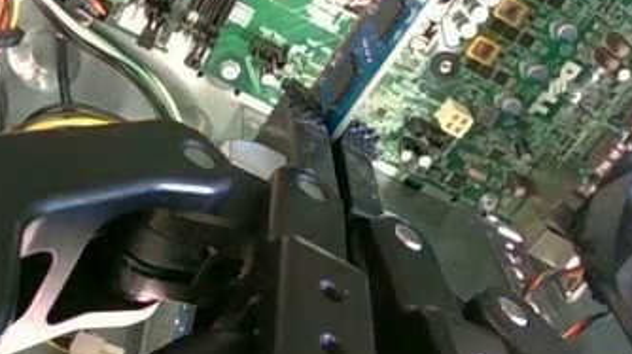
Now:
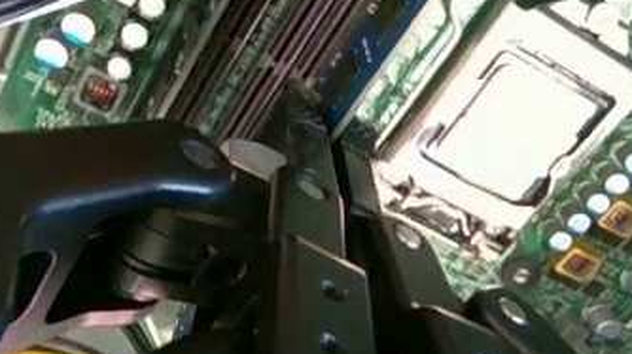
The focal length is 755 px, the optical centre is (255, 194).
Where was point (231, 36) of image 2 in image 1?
out of view
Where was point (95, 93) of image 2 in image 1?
out of view
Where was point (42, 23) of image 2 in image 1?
out of view
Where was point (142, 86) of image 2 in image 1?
out of view
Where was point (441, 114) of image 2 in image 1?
out of view
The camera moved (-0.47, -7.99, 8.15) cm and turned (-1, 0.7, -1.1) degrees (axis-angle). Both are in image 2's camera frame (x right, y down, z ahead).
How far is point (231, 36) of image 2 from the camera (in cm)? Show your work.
Same point in image 1: out of view, so can't triangulate
Depth by eye ≈ 17.7 cm
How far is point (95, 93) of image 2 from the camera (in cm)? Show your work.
Same point in image 1: out of view, so can't triangulate
Depth by eye ≈ 18.5 cm
